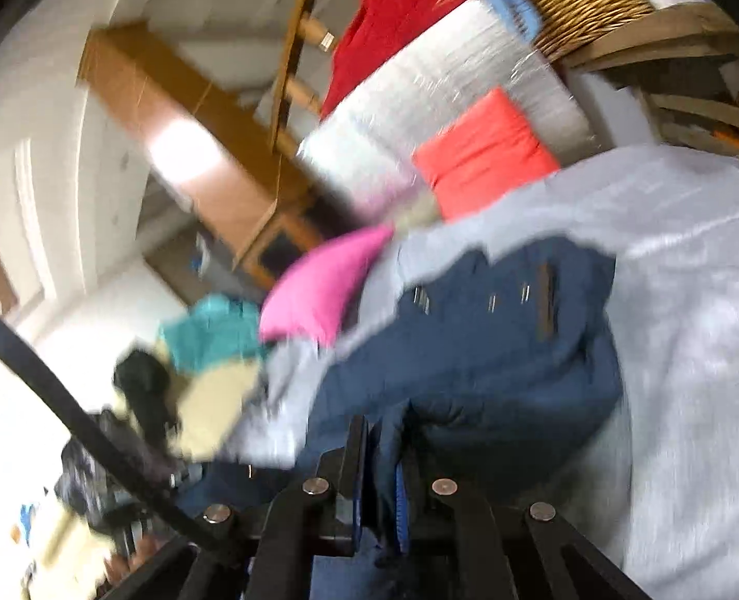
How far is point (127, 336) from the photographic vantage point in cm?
324.4

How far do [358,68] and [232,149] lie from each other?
59.1 centimetres

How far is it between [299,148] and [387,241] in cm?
62.1

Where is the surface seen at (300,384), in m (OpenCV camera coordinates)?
(-0.175, 0.211, 0.776)

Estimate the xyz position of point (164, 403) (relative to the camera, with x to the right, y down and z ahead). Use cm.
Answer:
(-67.5, 31.6, 84.9)

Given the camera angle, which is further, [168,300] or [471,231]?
[168,300]

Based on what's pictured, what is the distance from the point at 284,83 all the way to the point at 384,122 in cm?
49.6

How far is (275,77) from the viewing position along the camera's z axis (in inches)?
130.50

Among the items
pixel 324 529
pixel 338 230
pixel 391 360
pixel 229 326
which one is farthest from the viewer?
pixel 338 230

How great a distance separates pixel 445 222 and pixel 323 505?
3.126ft

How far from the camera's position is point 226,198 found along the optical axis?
1.223 m

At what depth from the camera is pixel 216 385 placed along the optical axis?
92.3 centimetres

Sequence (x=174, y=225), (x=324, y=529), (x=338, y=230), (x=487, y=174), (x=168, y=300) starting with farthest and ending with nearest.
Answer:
(x=174, y=225) > (x=168, y=300) > (x=338, y=230) > (x=487, y=174) > (x=324, y=529)

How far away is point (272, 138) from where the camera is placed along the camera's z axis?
125.3 cm

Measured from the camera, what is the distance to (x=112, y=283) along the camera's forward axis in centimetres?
333.9

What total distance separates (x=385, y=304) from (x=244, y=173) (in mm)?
823

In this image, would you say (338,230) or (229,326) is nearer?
(229,326)

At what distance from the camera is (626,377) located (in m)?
0.192

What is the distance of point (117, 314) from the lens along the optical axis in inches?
127.56

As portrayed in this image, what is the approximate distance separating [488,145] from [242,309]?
3.423 feet

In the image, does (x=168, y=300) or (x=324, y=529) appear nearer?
(x=324, y=529)

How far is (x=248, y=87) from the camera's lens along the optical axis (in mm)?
3102

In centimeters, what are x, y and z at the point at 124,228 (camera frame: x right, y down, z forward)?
(-307.5, -101.5, 309.4)
